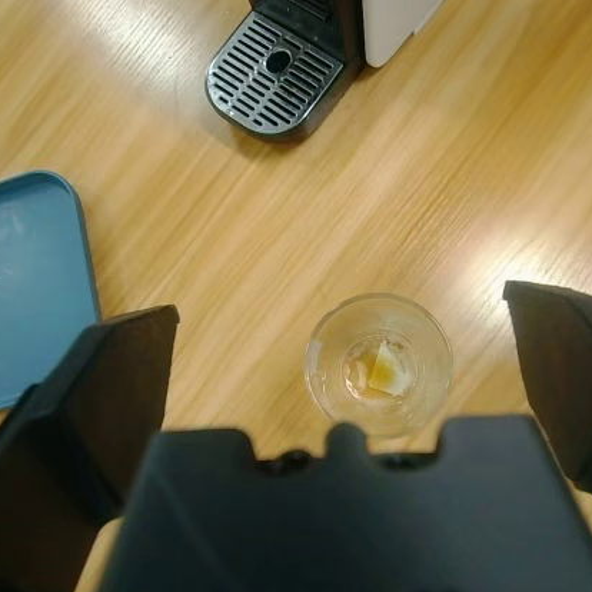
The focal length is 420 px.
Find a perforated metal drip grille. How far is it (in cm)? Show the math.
Position in the image: (268, 76)
Endpoints: (239, 122), (295, 38)
Span in the image = √((295 − 239)² + (122 − 38)²) = 101 px
Real span ≈ 7.1 cm
Depth = focal length × real span ÷ span in the image = 420 × 7.1 ÷ 101 = 29.5 cm
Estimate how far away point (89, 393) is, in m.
0.085
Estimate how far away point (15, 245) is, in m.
0.320
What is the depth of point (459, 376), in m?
0.275
